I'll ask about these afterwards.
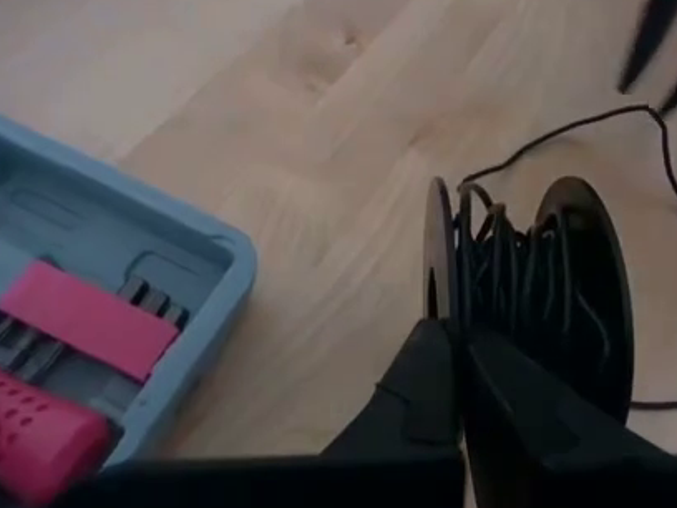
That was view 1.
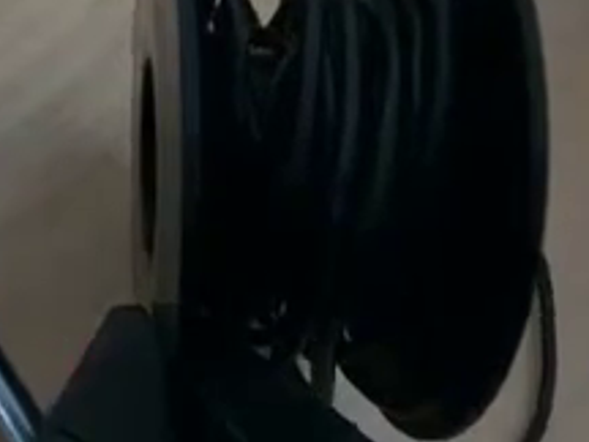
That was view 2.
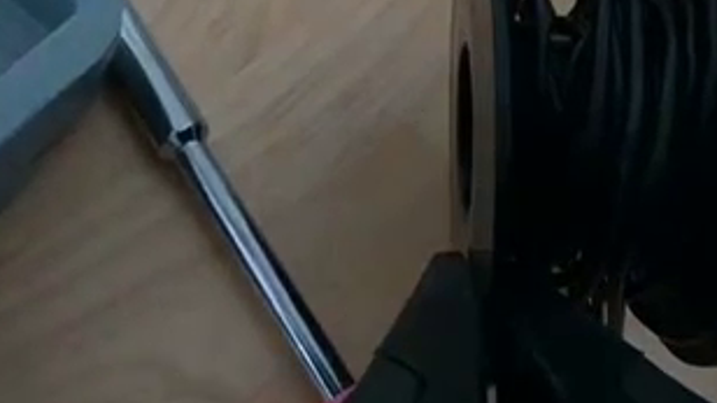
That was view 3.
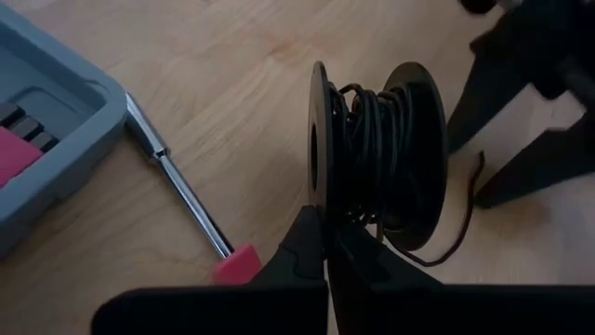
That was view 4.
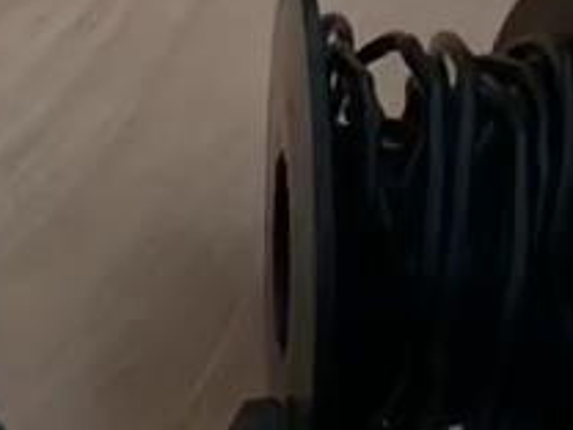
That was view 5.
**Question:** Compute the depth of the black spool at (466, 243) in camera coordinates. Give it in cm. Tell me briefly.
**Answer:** Depth: 9.6 centimeters.

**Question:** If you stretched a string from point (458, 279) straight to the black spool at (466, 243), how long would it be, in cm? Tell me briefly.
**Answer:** 0.4 centimeters or so.

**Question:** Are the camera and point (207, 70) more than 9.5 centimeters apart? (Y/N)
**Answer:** Y

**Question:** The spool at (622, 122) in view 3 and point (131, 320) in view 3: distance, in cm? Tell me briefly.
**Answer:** Approximately 8.3 centimeters.

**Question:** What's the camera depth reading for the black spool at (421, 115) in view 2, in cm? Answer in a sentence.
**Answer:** It's roughly 9.9 centimeters from the lens.

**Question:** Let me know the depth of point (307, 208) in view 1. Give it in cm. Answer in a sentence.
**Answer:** I'd estimate 20.7 centimeters.

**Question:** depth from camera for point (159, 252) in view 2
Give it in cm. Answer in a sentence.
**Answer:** The camera is 9.7 centimeters from point (159, 252) in view 2.

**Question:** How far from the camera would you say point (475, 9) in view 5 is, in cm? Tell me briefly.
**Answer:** Somewhere near 19.5 centimeters.

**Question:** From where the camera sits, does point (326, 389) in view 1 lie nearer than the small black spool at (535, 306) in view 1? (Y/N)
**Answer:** N

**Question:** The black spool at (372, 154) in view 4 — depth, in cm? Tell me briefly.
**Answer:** 9.4 centimeters.

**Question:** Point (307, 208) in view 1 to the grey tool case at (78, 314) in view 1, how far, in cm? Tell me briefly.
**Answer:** ~8.3 centimeters

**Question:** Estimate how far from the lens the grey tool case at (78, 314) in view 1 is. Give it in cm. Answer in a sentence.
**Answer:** It's about 16.4 centimeters away.

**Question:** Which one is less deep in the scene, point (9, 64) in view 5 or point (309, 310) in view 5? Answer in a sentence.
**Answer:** Point (309, 310) in view 5 is in front.

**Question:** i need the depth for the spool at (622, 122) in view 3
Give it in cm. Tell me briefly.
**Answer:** Roughly 9.3 centimeters from the viewpoint.

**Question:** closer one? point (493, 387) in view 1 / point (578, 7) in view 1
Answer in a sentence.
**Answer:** Point (493, 387) in view 1 is nearer.

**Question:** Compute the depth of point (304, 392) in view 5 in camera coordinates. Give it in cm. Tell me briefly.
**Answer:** Looks like 9.2 centimeters.

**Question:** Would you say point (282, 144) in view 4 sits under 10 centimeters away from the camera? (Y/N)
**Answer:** N

